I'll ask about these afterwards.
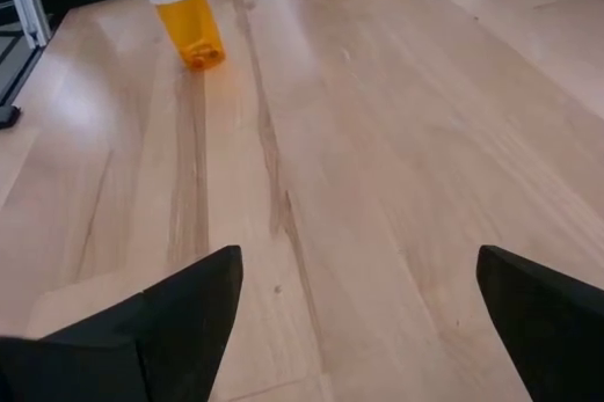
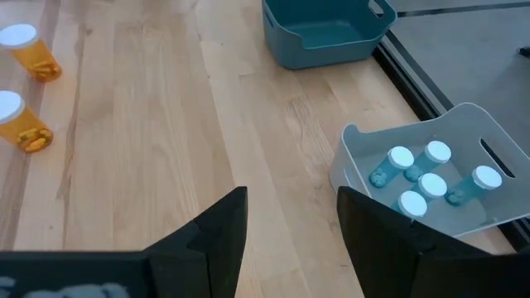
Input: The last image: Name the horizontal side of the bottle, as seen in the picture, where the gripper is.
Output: Left
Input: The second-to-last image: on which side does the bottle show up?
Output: Left
